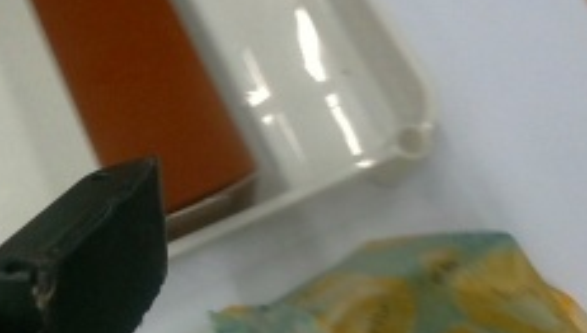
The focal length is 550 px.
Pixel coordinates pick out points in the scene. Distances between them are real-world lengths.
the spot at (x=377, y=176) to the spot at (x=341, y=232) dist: 1.3 in
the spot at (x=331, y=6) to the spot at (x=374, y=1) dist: 1.6 in
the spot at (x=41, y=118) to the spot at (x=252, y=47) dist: 4.0 in
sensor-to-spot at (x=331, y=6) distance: 11.2 in
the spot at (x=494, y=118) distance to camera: 11.1 in
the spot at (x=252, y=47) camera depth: 10.9 in
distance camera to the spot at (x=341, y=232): 9.8 in
